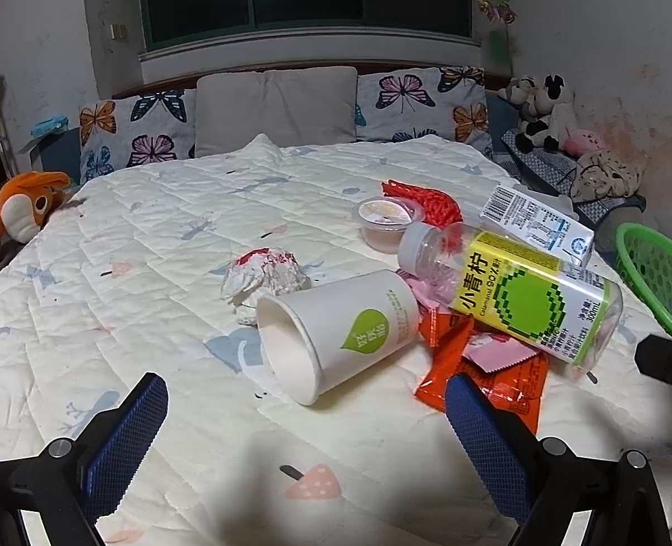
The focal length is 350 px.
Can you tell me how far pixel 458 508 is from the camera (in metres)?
0.142

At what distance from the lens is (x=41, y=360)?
20.8 cm

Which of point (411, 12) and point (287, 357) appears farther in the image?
point (411, 12)

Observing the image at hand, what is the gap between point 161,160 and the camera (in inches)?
42.83

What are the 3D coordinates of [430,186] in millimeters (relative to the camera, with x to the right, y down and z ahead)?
(132, -118, 456)

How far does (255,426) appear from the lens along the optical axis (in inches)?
7.29

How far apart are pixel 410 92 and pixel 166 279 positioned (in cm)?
113.2

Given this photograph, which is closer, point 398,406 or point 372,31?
point 398,406

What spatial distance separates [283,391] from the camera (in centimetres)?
20.6

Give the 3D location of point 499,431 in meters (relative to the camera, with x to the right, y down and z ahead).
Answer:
(0.044, 0.041, 0.076)

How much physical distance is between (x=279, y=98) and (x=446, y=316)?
3.663 ft

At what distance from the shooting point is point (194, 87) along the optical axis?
1128mm

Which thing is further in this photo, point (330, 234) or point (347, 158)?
point (347, 158)

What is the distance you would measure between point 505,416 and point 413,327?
0.126 metres

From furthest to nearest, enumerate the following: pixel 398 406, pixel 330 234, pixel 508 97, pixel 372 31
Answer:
1. pixel 372 31
2. pixel 508 97
3. pixel 330 234
4. pixel 398 406

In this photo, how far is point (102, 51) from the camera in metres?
1.109

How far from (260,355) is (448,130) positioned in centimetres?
119.3

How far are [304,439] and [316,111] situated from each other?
44.59 inches

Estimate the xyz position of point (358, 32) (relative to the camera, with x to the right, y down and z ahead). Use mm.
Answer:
(166, -1380, 1636)

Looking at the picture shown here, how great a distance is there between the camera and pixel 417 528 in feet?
0.444

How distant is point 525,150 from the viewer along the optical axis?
3.987 ft

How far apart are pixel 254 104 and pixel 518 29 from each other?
4.669 ft

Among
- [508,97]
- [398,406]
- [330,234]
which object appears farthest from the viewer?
[508,97]
